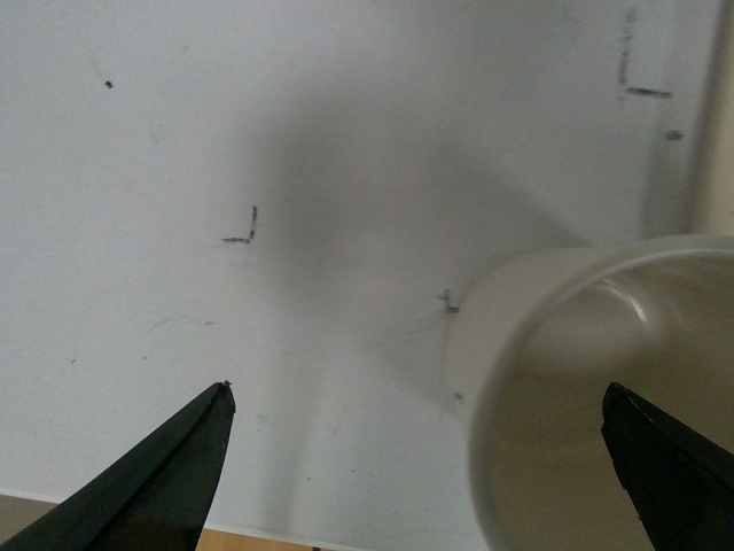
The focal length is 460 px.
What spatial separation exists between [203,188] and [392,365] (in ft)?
0.337

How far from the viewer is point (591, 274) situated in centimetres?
9.6

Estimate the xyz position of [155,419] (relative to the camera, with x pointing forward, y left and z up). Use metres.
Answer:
(0.187, 0.087, -0.056)

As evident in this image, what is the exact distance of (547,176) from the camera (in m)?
0.175

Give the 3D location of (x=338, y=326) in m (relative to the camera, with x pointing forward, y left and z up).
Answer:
(0.182, 0.011, -0.018)

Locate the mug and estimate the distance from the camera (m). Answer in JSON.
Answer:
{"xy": [596, 380], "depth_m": 0.177}

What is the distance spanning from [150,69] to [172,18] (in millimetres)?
21

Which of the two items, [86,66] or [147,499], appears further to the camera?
[86,66]

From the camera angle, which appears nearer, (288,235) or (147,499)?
(147,499)

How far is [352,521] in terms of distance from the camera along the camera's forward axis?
0.613ft

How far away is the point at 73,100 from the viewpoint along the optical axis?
182mm

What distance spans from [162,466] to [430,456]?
0.131m

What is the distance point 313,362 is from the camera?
183 millimetres

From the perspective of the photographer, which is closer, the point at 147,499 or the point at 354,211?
the point at 147,499

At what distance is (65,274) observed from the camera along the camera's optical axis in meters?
0.185

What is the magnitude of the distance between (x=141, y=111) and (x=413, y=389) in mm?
155

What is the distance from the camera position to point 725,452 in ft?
0.251

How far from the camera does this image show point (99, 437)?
0.617 ft
